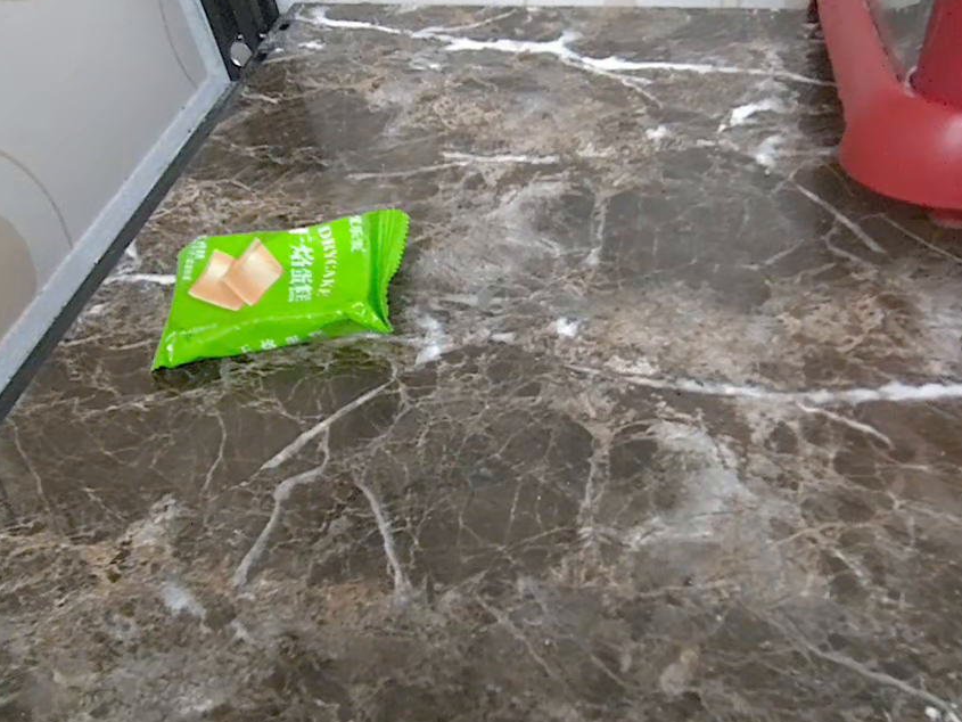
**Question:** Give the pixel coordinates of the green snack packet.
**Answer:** column 281, row 287

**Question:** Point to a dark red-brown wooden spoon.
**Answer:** I can't see the dark red-brown wooden spoon here.

